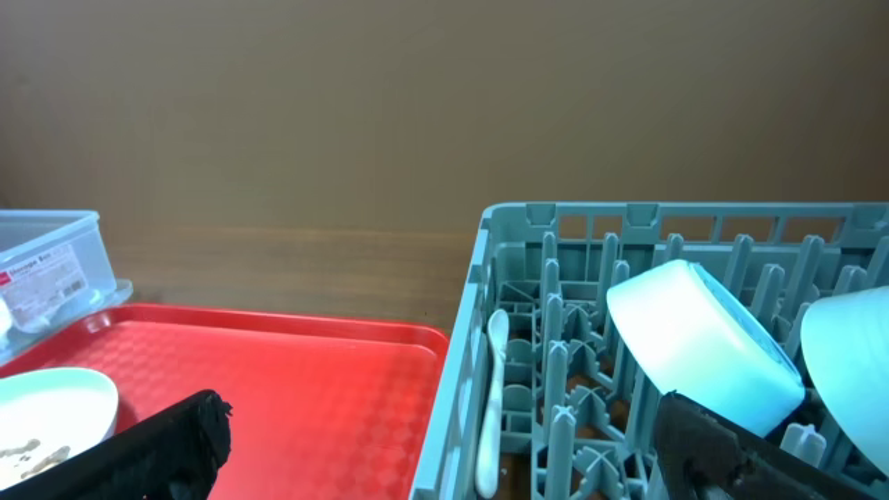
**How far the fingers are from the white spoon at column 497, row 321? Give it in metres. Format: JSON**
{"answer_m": 0.284}

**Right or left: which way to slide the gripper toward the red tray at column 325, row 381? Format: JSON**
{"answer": "left"}

